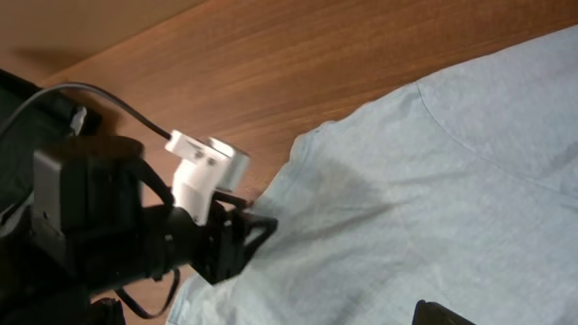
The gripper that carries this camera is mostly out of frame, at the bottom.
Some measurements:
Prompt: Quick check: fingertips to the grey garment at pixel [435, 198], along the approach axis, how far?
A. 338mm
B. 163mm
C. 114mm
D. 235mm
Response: D

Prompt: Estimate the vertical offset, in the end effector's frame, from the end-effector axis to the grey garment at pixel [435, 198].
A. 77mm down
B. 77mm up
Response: A

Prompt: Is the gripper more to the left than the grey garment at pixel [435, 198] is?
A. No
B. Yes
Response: B

